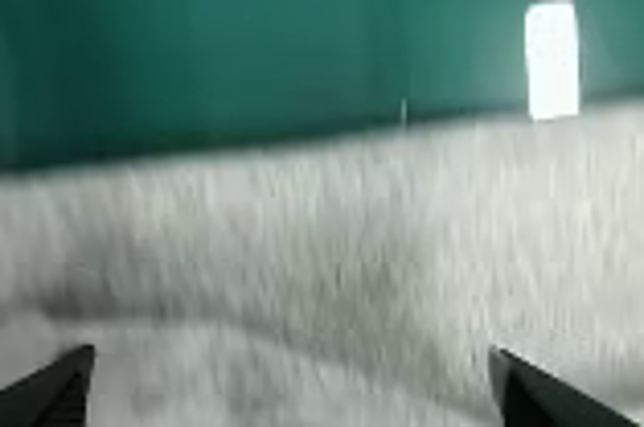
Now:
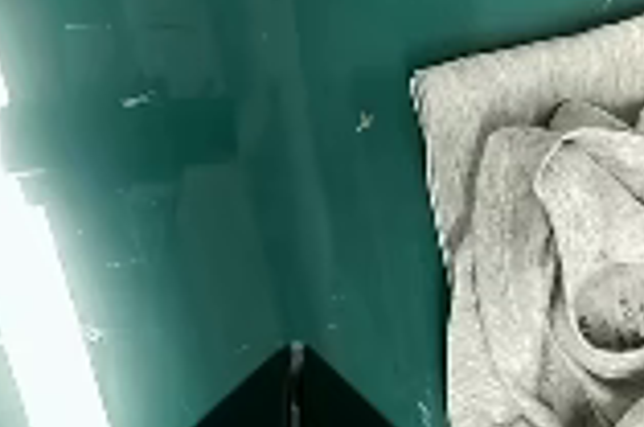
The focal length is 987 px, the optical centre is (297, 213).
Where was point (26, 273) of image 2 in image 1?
out of view
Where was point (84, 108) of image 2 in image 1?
out of view
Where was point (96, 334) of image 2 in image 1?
out of view
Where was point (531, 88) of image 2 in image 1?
[282, 224]
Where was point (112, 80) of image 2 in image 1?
out of view
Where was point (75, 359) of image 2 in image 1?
out of view
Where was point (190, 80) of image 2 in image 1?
out of view
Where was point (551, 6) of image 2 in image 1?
[315, 103]
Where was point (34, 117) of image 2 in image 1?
out of view
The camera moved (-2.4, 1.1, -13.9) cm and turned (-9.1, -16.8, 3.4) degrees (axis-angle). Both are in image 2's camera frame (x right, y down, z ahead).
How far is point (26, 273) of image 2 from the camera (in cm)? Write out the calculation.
Match in image 1: out of view, so can't triangulate
Estimated depth: about 33.6 cm
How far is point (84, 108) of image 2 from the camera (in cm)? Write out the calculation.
Match in image 1: out of view, so can't triangulate
Estimated depth: about 32.7 cm
